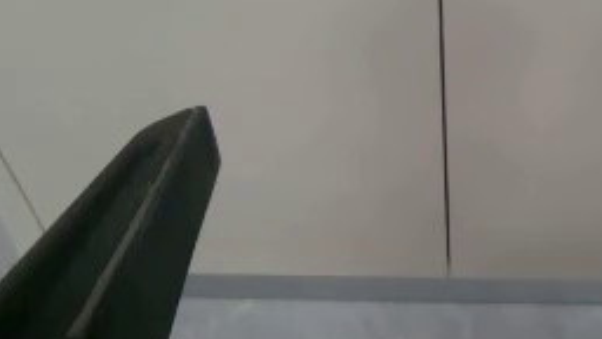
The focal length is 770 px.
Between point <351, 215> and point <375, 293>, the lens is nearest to point <351, 215>.
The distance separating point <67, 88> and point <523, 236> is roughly 40.8 cm.
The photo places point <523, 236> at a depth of 69.3 cm.
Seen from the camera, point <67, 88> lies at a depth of 64.8 cm.
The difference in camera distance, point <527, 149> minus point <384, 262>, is -12.3 cm.
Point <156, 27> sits 59.3 cm from the camera.
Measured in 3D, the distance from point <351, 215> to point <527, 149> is 17.4 cm.
